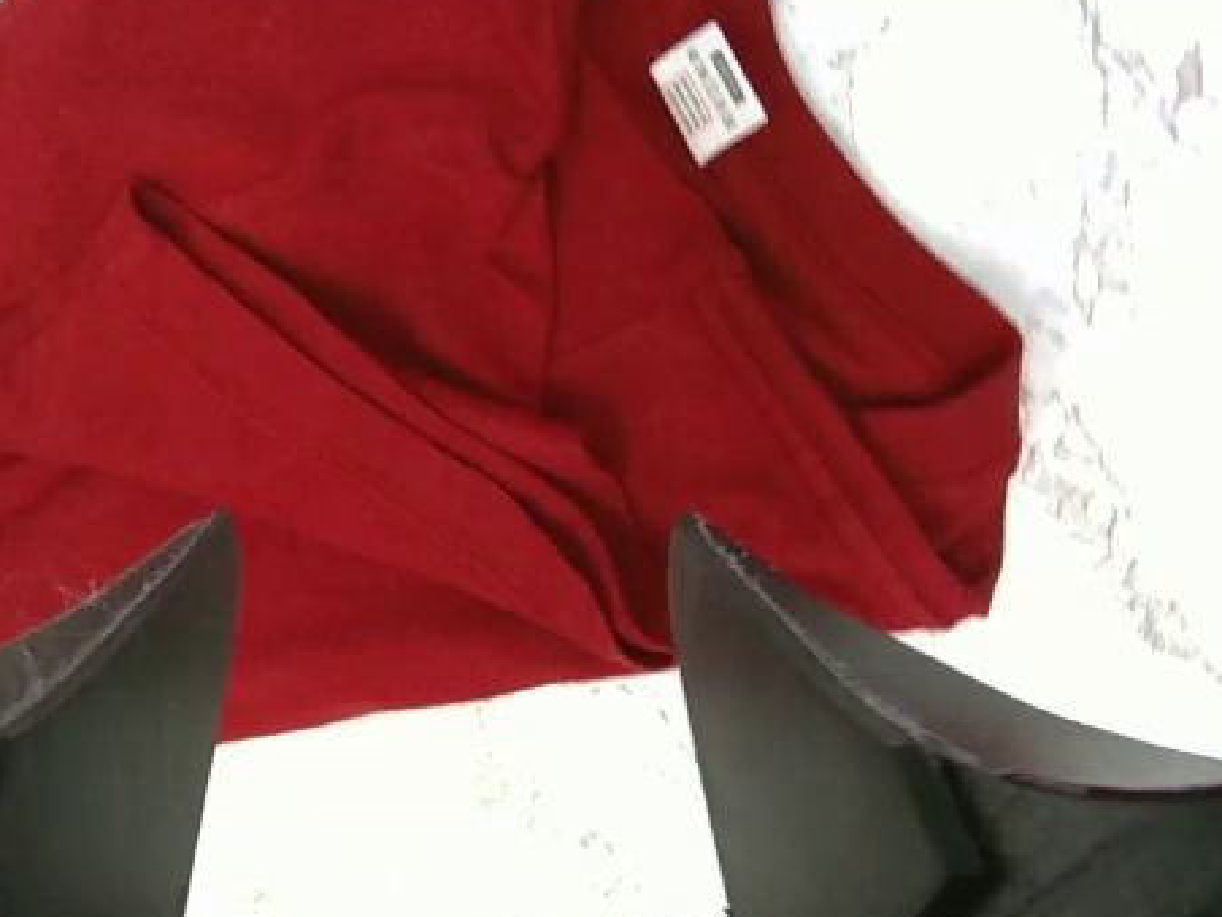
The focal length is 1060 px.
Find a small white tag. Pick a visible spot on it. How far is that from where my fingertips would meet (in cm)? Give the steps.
Where the fingertips would meet: at (451, 545), depth ≈ 14.9 cm
Small white tag: at (709, 90), depth ≈ 24.2 cm
Ahead = object depth − fingertip depth = 24.2 − 14.9 = 9.3 cm
Right of the fingertips ≈ 5.8 cm
Down from the fingertips ≈ -9.1 cm
Straight-line distance = √(ahead² + right² + down²) = √(9.3² + 5.8² + (-9.1)²) = 14.2 cm
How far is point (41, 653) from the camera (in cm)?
9.6
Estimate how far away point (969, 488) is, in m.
0.239
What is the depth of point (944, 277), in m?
0.235
